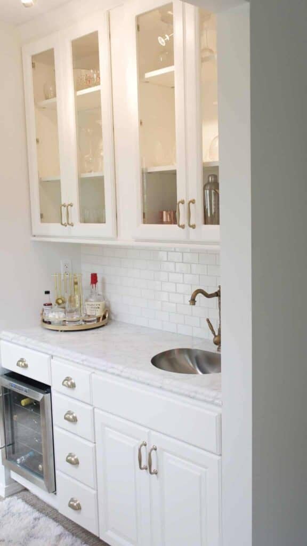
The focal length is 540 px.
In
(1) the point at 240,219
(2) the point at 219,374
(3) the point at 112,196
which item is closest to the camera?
(1) the point at 240,219

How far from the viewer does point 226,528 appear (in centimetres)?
179

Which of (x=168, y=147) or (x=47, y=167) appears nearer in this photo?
(x=168, y=147)

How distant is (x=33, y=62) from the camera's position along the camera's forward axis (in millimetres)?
2855

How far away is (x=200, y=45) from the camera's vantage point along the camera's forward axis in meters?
2.04

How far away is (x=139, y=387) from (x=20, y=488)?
136 cm

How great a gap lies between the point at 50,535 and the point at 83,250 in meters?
1.57

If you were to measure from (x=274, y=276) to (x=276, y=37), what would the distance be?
29.0 inches

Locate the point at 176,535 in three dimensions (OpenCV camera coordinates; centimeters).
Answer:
(9, 99, 202)

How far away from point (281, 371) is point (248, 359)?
212mm

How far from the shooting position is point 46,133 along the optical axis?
2.88m

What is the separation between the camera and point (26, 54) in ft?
9.40

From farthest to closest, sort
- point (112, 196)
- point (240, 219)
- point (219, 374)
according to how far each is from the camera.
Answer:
point (112, 196), point (219, 374), point (240, 219)

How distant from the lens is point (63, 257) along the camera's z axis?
10.6ft

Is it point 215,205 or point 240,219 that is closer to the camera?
point 240,219

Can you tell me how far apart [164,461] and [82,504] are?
67cm

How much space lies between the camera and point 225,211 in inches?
64.2

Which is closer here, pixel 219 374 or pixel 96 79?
pixel 219 374

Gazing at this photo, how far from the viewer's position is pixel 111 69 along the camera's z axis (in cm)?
245

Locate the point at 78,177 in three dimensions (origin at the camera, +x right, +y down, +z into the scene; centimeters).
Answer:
(-38, -48, 272)

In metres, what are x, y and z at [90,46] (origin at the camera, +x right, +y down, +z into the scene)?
(-0.30, -1.07, 2.54)

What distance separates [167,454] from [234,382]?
1.67 feet

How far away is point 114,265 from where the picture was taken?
309 cm
